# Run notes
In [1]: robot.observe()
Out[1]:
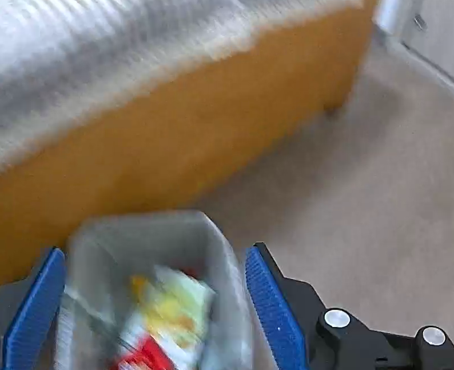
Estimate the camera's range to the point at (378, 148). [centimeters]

About 83.9 cm from the camera.

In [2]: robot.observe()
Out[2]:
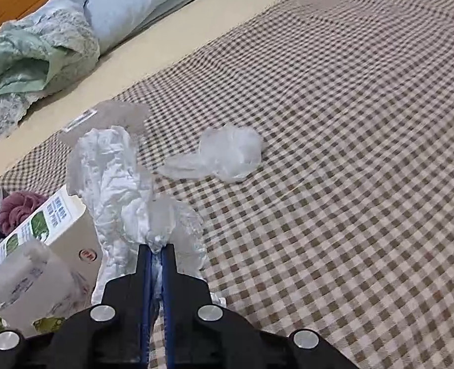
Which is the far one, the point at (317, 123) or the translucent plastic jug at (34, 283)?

It would be the point at (317, 123).

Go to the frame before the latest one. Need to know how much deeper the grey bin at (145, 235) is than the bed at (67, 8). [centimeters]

About 20.2 cm further away.

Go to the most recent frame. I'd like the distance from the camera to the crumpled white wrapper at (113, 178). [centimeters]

13.3 cm.

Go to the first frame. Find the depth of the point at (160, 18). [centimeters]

Roughly 31.0 cm from the viewpoint.

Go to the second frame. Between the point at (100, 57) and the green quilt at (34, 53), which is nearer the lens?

The green quilt at (34, 53), by the look of it.

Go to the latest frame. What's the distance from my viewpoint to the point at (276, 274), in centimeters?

Around 23.0 cm.

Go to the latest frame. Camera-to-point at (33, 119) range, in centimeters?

It's roughly 82.2 cm from the lens.

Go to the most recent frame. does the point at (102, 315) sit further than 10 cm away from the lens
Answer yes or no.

no

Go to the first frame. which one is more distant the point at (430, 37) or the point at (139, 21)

The point at (430, 37).

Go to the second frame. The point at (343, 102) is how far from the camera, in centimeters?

Around 33.2 cm.

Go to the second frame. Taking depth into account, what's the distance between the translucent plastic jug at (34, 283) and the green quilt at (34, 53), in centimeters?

Looks like 86.4 cm.

